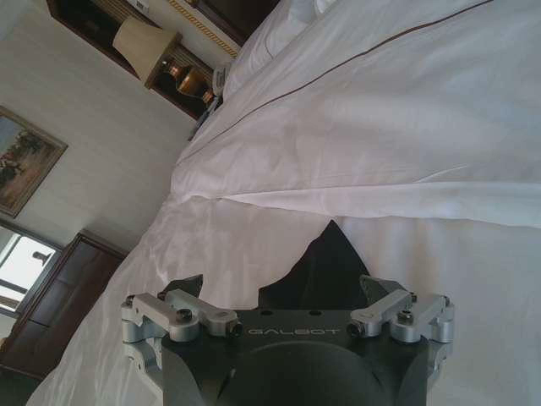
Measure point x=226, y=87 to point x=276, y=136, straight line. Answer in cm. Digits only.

126.1

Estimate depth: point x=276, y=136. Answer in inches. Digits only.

20.9

